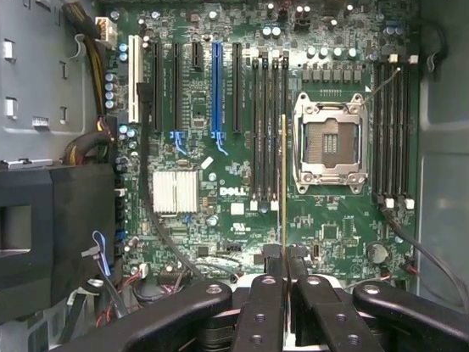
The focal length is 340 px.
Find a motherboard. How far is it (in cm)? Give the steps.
Position in the image: (273, 98)
Opposite edges: (119, 133), (416, 133)
Size in the image = 416 - 119 = 297 px
Actual size ~ 30.6 cm
Distance from the camera = focal length * actual size / size in the image = 340 * 30.6 / 297 = 35.0 cm
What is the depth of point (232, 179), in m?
0.347
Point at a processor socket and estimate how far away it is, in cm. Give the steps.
Position in the image: (330, 130)
Opposite edges: (330, 102), (330, 185)
Size in the image = 185 - 102 = 83 px
Actual size ~ 8.5 cm
Distance from the camera = focal length * actual size / size in the image = 340 * 8.5 / 83 = 34.8 cm
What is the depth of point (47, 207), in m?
0.227
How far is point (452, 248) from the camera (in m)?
0.285
